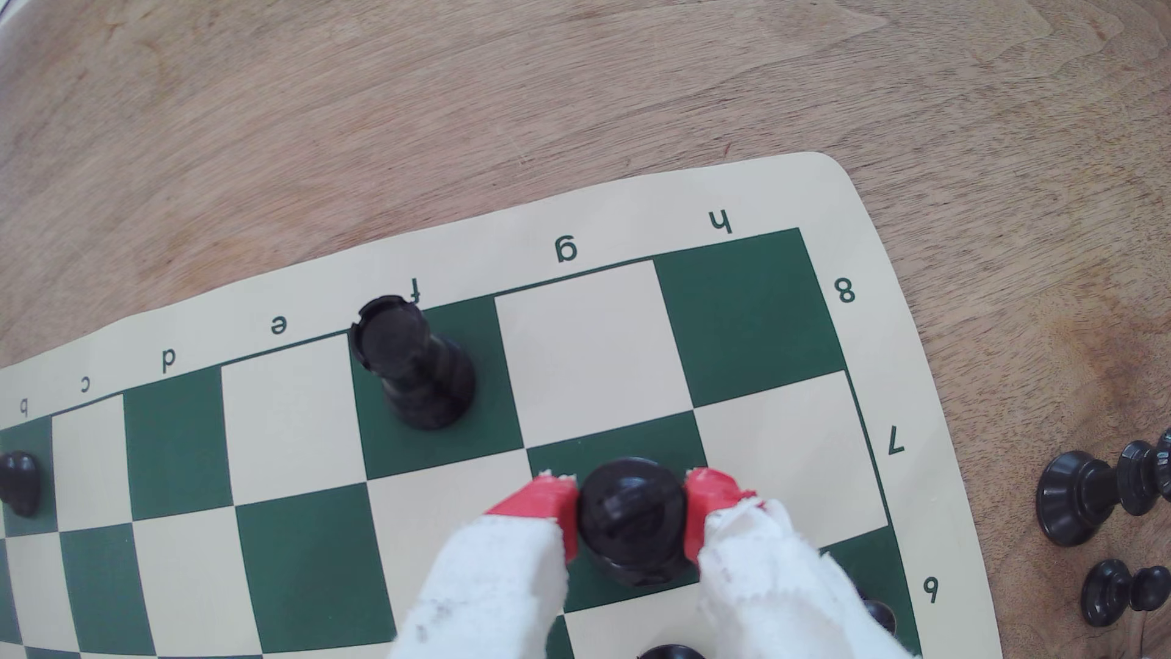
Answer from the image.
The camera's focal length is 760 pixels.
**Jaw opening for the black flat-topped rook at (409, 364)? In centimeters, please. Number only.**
1.6

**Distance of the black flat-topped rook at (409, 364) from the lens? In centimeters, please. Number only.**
14.0

